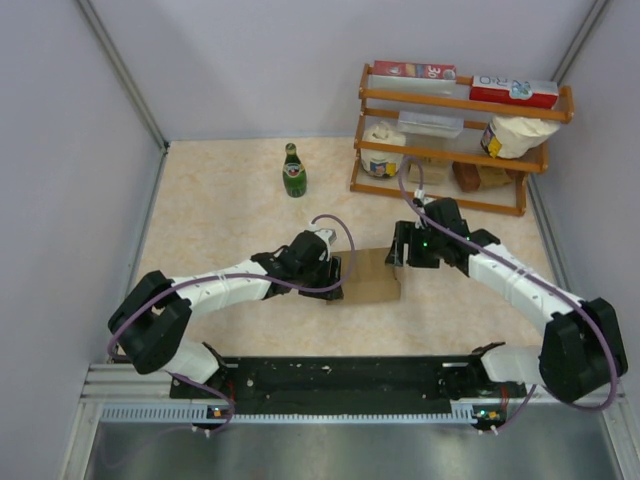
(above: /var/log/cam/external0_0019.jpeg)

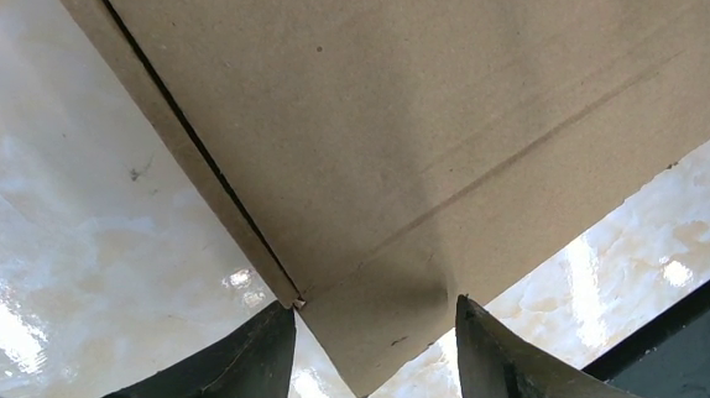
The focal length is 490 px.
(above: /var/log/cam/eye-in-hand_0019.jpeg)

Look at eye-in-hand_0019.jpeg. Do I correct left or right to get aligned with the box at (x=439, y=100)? right
